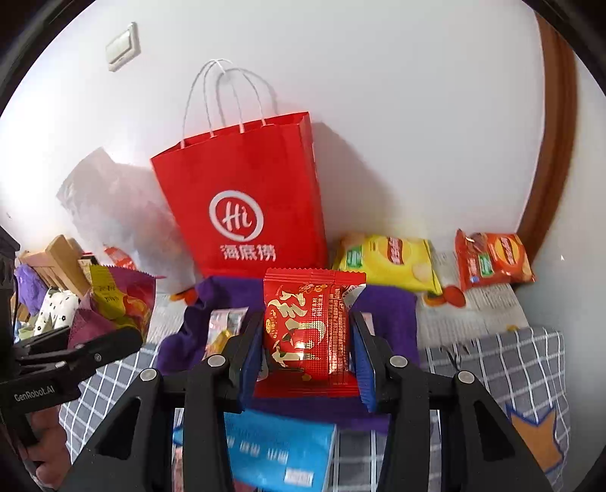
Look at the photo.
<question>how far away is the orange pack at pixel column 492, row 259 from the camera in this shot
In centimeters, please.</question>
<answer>about 33.9 cm</answer>
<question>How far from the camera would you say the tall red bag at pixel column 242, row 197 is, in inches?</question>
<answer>about 11.6 in</answer>
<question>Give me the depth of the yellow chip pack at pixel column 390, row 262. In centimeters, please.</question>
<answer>about 37.1 cm</answer>
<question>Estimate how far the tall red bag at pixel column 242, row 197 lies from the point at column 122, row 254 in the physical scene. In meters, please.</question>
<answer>about 0.276 m</answer>
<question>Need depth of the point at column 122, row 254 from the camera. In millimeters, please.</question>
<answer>about 337 mm</answer>
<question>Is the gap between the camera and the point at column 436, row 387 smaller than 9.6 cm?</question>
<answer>yes</answer>
